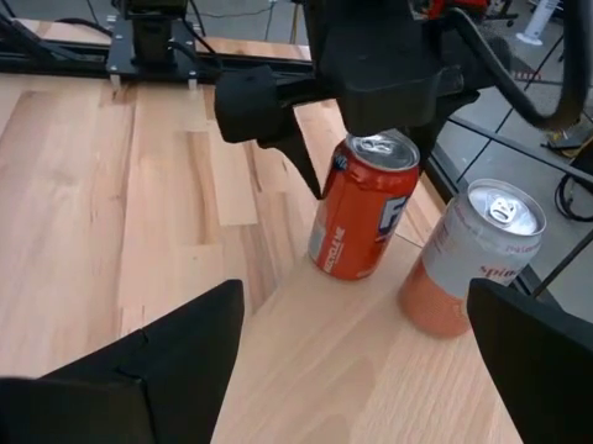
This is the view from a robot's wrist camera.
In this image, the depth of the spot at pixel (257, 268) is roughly 401 millimeters.
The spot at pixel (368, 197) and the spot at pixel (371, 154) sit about 31 millimeters from each other.
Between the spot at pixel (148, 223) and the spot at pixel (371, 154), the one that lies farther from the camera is the spot at pixel (148, 223).
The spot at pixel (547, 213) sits 1957 millimeters from the camera.
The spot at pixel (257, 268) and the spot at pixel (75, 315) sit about 158 millimeters from each other.
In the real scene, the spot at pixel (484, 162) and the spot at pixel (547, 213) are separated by 451 millimeters, point to point.
